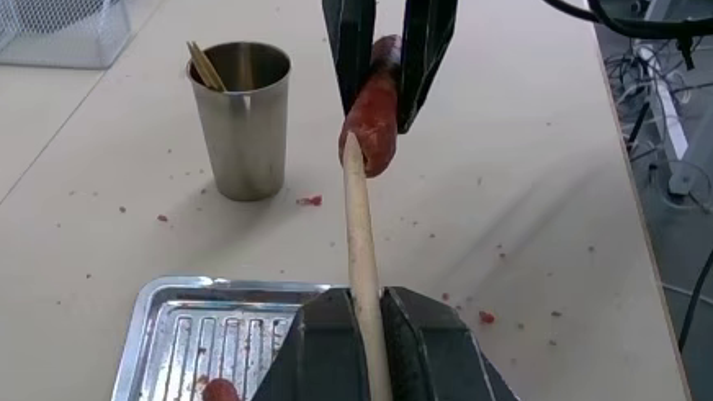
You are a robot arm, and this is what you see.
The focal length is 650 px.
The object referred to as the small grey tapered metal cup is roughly 9.5 centimeters long.
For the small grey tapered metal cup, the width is 5.0 centimeters.
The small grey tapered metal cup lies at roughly 36.1 centimeters from the camera.
